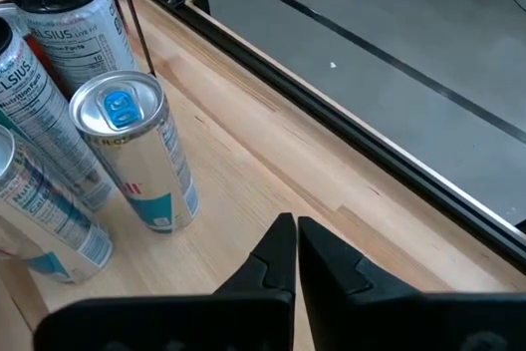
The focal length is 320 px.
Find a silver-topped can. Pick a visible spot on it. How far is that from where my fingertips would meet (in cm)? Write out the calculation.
Where the fingertips would meet: at (303, 226), depth: about 10.9 cm
Silver-topped can: at (119, 107), depth: about 18.2 cm
Forward = object depth - fingertip depth = 18.2 - 10.9 = 7.3 cm
Right of the fingertips: about -9.7 cm
Down from the fingertips: about -5.5 cm
Distance = sqrt(forward^2 + right^2 + down^2) = sqrt(7.3^2 + (-9.7)^2 + (-5.5)^2) = 13.3 cm
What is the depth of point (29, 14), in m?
0.193
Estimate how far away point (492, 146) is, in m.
1.507
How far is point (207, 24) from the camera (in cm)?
50.4
